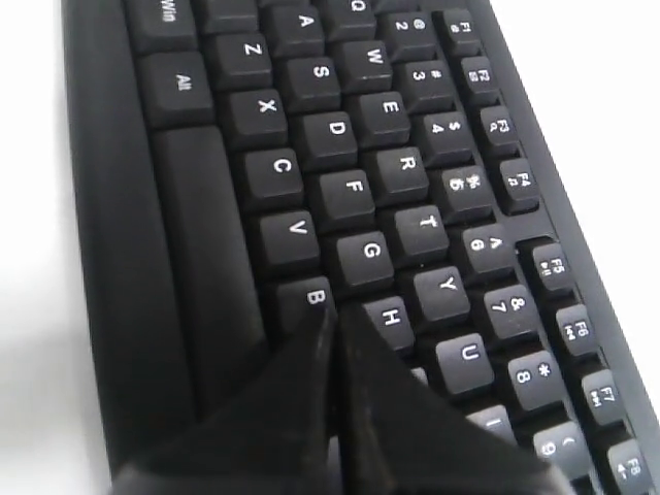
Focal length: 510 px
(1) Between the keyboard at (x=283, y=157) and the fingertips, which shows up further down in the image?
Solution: The fingertips are further down in the image.
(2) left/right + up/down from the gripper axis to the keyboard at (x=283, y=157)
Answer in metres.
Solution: Go 0.014 metres to the left and 0.042 metres up.
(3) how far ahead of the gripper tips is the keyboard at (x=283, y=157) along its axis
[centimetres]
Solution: Still 4.0 centimetres.
